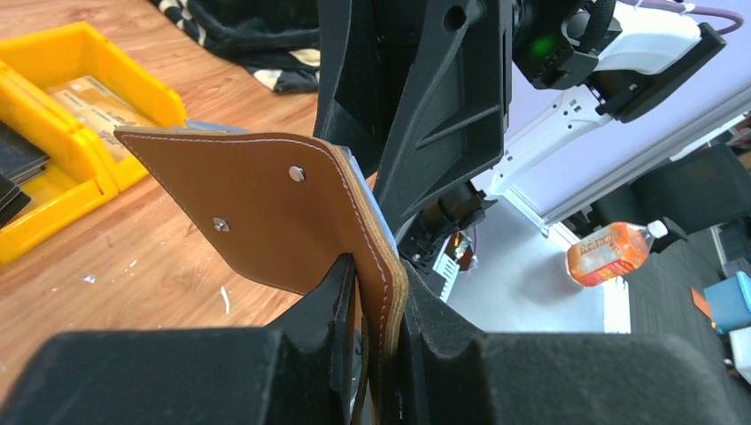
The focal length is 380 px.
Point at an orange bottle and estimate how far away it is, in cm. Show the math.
Position in the image: (608, 254)
Endpoints: (607, 226), (626, 272)
Size in the image = sqrt((626 - 607)**2 + (272 - 226)**2) = 50 px
Physical size ~ 10.2 cm
Depth = focal length * physical size / size in the image = 380 * 10.2 / 50 = 77.5 cm
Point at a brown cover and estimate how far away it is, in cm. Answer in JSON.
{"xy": [304, 221], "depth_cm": 13.7}
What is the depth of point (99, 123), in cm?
46.0
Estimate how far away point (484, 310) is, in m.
0.669
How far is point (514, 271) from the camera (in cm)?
77.1
